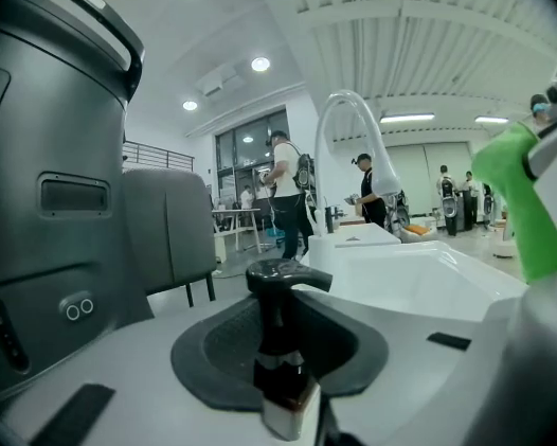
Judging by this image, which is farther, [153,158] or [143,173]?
[153,158]

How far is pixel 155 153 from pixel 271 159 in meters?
3.950

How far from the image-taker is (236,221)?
2.559 metres

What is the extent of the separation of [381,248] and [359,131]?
438.0cm

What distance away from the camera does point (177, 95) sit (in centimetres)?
357.8

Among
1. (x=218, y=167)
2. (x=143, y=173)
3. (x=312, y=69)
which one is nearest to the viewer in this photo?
(x=143, y=173)

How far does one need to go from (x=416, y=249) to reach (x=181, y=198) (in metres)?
0.795

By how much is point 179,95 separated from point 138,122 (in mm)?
1566

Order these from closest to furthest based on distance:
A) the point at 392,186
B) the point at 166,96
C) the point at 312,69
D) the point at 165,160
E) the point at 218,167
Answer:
the point at 392,186, the point at 312,69, the point at 166,96, the point at 165,160, the point at 218,167

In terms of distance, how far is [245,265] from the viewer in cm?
203.7

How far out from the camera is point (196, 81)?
10.599 ft

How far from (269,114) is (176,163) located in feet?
12.406

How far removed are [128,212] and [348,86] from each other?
315.8 cm

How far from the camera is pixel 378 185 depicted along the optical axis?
0.134 metres

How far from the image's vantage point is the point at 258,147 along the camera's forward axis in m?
5.120

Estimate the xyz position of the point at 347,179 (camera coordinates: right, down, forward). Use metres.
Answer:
(1.963, -1.215, 4.197)

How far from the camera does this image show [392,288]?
1.348 ft

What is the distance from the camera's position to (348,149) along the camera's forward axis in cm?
407.1

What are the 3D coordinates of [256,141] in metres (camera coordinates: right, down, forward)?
(-0.750, -2.843, 5.110)

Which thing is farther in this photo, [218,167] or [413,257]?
[218,167]

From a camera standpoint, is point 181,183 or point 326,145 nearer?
point 181,183

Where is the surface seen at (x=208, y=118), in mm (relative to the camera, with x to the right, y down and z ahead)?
(-2633, -3923, 4965)

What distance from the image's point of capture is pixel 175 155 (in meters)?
4.859
